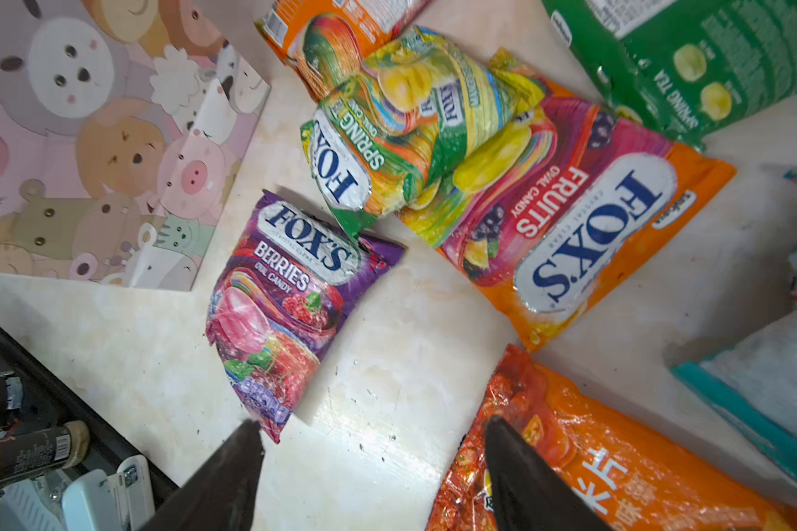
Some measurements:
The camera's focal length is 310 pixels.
Looking at this image, which object is closer to the gripper's fingertips: the bag near (x=424, y=104) or the purple snack packet near (x=296, y=277)?
purple snack packet
Relative to the orange chip packet near (x=662, y=496), is the gripper on the right?
No.
To be placed on the purple snack packet near (x=296, y=277), does the orange chip packet near (x=662, y=496) have to go down or up in the frame?
up
